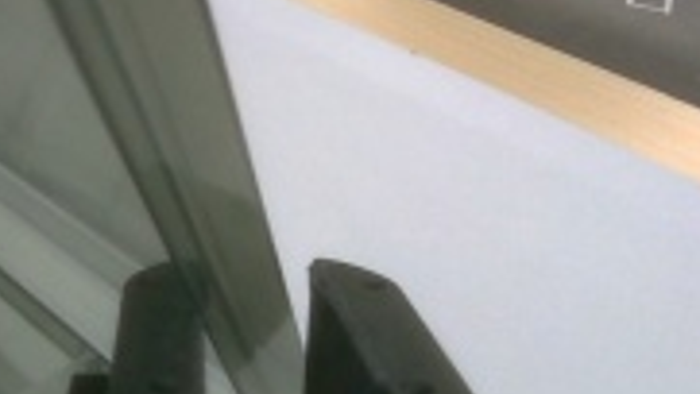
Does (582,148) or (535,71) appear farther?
(535,71)

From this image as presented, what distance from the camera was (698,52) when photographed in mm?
1914

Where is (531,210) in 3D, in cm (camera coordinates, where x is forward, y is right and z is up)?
(30.5, 6.0, -0.6)

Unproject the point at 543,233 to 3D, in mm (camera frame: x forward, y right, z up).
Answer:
(296, 62, -13)

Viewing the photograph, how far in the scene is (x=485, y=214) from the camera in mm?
300

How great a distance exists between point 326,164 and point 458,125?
61 millimetres

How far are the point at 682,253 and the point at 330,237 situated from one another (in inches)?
4.55

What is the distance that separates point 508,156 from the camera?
0.33 metres

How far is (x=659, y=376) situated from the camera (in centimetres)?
25.3

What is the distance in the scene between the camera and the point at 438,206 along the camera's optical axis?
11.79 inches

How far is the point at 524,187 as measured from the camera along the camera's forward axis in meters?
0.32

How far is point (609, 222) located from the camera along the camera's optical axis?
307mm

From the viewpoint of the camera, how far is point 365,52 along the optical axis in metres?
0.38

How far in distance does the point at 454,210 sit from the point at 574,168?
58 mm

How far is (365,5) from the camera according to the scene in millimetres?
458

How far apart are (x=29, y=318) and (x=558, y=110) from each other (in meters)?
0.28

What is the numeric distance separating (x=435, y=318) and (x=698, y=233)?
10.7 centimetres

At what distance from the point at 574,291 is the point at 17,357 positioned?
16.9cm

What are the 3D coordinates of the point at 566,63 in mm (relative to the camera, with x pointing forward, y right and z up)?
(439, 100, 62)
